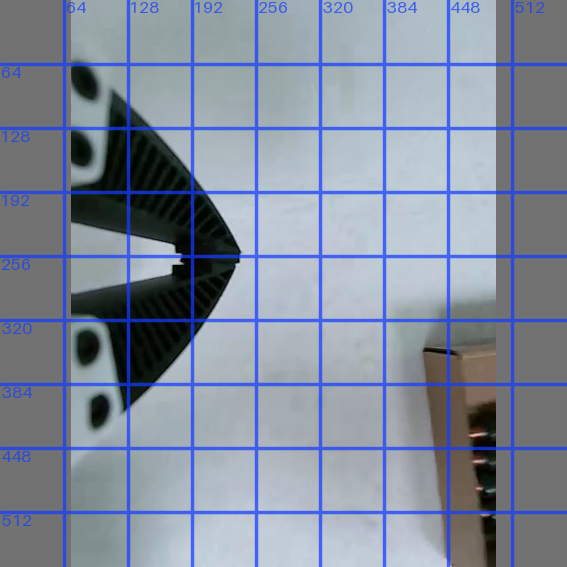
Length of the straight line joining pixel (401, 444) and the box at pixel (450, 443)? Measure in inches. Around 1.3 inches.
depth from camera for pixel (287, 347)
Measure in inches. I'd estimate 11.3 inches.
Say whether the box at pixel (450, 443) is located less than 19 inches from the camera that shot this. Yes
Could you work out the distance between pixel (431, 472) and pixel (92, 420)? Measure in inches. roughly 11.3 inches
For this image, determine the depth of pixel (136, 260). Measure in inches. 10.9 inches.
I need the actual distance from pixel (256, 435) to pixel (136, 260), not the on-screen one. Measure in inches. About 5.7 inches, straight-line.
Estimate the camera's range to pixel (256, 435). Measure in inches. Around 10.9 inches.
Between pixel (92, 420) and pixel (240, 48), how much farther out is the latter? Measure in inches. The gap is 9.0 inches.
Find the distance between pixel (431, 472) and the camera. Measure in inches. Approximately 11.7 inches.
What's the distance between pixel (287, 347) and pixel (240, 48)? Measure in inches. approx 8.9 inches
